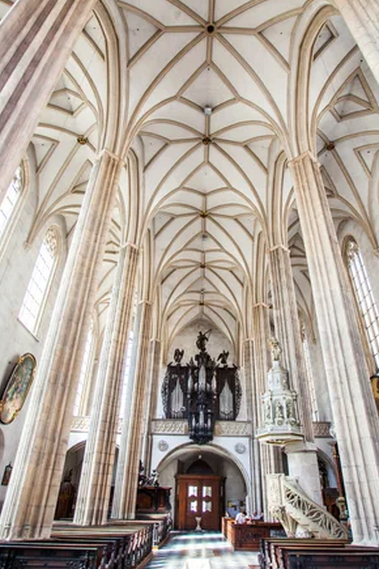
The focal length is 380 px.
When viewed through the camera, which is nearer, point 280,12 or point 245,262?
point 280,12

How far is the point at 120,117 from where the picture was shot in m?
11.7

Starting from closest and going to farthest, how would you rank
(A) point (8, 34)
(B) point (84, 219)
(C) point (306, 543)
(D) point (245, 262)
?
1. (A) point (8, 34)
2. (C) point (306, 543)
3. (B) point (84, 219)
4. (D) point (245, 262)

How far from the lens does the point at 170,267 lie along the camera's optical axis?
23.3m

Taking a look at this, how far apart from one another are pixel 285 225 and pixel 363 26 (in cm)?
915

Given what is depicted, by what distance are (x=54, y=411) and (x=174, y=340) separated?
71.2ft

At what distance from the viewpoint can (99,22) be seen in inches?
415

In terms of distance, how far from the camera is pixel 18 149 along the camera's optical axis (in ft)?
15.9

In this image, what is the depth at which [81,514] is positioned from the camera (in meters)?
9.67

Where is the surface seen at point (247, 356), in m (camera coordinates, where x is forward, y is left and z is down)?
(21.99, -3.37, 4.11)

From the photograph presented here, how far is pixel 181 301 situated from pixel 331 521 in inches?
713

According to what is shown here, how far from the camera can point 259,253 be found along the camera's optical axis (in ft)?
63.5

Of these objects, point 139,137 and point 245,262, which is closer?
point 139,137

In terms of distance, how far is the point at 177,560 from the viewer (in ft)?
35.2

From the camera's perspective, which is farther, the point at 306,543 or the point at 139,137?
the point at 139,137

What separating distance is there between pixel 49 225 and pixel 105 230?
7807 millimetres

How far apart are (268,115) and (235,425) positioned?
52.1ft

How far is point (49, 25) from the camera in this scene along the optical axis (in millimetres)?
5899

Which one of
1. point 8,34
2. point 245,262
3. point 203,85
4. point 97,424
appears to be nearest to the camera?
point 8,34

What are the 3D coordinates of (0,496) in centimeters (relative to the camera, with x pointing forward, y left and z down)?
(1368, 653, 732)

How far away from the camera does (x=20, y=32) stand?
5548 mm

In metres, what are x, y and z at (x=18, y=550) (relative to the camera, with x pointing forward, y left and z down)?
(5.10, 2.19, 3.41)

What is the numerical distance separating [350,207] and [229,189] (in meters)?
5.31
